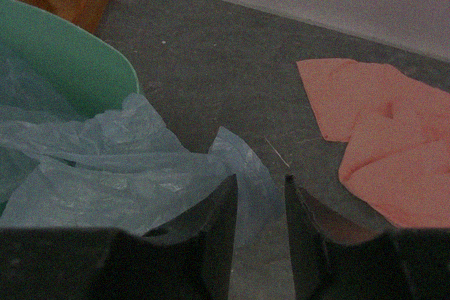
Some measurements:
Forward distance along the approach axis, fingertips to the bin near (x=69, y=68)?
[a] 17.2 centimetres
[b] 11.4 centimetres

[b] 11.4 centimetres

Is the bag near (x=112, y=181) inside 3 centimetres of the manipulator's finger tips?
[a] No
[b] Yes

[a] No

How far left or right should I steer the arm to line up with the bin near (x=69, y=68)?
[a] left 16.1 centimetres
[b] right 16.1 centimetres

[a] left 16.1 centimetres

